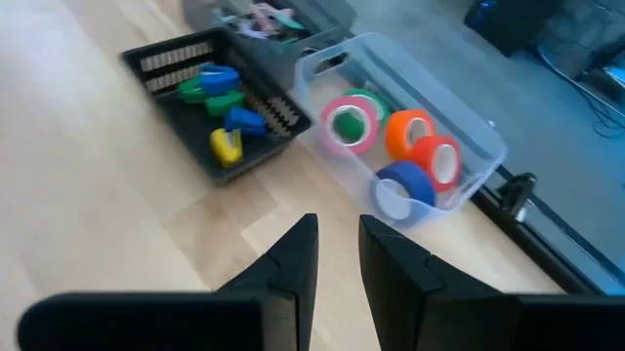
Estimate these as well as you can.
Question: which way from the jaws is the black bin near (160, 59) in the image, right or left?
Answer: Left.

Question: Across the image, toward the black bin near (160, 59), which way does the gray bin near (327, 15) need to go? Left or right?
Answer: Left.

